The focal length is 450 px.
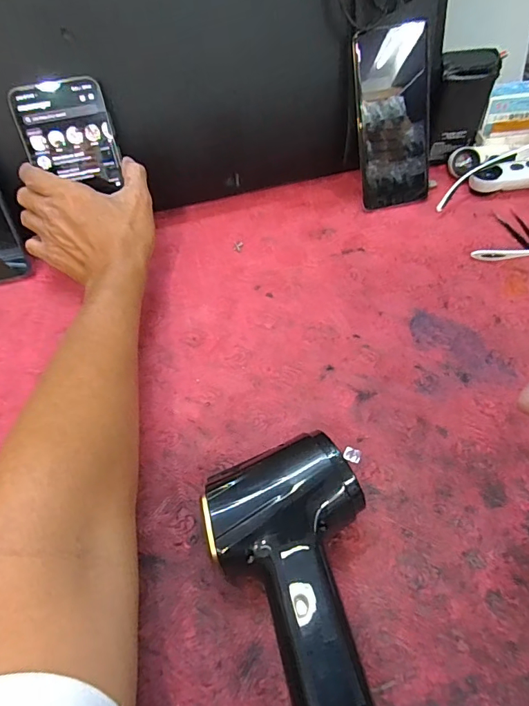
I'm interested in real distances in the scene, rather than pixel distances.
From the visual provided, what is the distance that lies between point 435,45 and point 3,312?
0.483 m

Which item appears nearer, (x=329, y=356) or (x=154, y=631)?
(x=154, y=631)

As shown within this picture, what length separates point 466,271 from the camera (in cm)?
41.8

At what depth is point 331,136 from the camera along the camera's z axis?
486mm

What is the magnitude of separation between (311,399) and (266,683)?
6.97 inches

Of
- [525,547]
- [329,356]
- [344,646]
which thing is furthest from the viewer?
[329,356]

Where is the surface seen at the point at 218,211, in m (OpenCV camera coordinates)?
(-0.051, -0.159, 0.509)

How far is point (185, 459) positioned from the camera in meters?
0.320

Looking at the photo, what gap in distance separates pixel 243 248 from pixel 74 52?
0.218m

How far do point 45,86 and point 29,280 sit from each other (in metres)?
0.175

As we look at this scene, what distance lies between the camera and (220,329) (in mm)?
399

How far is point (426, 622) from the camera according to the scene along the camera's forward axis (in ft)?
0.821

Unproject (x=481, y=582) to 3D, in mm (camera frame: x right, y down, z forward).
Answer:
(125, 132, 261)

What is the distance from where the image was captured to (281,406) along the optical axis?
13.54 inches

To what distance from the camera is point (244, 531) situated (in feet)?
0.792

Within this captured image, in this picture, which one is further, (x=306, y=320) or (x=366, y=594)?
(x=306, y=320)

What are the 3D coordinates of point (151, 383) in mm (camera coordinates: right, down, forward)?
(-90, 24, 362)

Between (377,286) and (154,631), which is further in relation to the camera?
(377,286)

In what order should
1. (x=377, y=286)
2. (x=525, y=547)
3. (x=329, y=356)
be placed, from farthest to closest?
(x=377, y=286)
(x=329, y=356)
(x=525, y=547)

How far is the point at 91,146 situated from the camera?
409 millimetres

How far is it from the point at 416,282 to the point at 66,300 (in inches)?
12.87

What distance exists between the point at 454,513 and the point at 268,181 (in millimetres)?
388

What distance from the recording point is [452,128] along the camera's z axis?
1.614 feet
